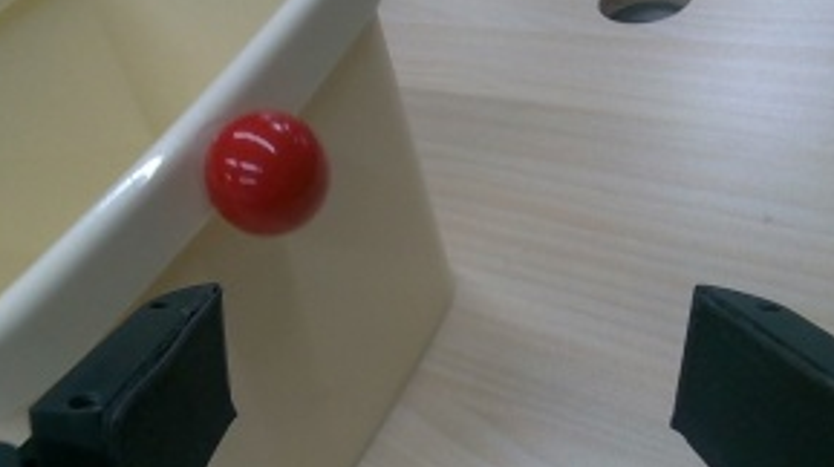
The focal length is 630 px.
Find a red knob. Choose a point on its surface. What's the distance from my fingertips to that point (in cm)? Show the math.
Where the fingertips would meet: pixel (444, 313), depth ≈ 11.2 cm
Red knob: pixel (264, 168), depth ≈ 12.3 cm
Forward = object depth - fingertip depth = 12.3 - 11.2 = 1.1 cm
Right of the fingertips ≈ -3.4 cm
Down from the fingertips ≈ -2.8 cm
Straight-line distance = √(forward² + right² + down²) = √(1.1² + (-3.4)² + (-2.8)²) = 4.5 cm
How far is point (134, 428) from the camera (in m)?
0.068
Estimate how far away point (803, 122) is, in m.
0.268
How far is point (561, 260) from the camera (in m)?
0.261
